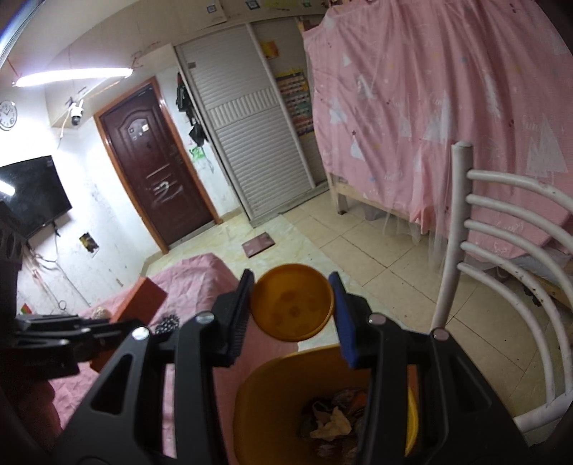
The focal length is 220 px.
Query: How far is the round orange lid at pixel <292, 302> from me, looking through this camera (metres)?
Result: 0.105
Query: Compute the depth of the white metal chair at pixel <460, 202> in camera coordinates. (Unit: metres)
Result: 0.230
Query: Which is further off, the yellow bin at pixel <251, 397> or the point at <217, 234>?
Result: point at <217, 234>
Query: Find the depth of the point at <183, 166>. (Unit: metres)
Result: 2.403
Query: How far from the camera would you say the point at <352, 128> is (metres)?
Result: 1.211
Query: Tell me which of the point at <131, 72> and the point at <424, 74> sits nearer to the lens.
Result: point at <424, 74>
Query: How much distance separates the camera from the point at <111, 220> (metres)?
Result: 1.960
